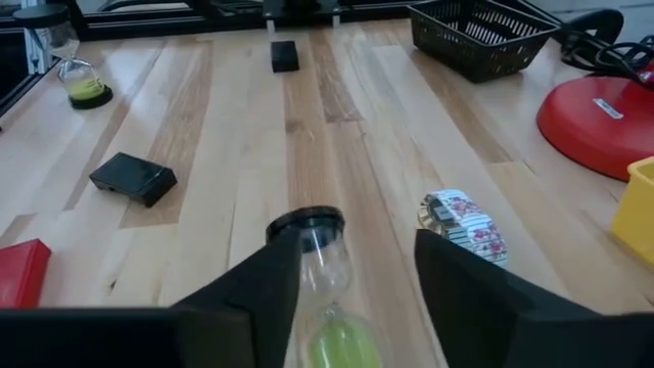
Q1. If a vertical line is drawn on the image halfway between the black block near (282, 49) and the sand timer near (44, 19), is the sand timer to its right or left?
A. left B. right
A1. A.

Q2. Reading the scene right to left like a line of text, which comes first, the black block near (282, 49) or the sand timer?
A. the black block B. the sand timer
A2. A.

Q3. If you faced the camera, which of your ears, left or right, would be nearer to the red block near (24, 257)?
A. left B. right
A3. B.

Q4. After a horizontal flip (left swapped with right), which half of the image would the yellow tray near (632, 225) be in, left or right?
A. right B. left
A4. B.

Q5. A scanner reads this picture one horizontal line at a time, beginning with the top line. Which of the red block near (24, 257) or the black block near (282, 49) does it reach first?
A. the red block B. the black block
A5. B.

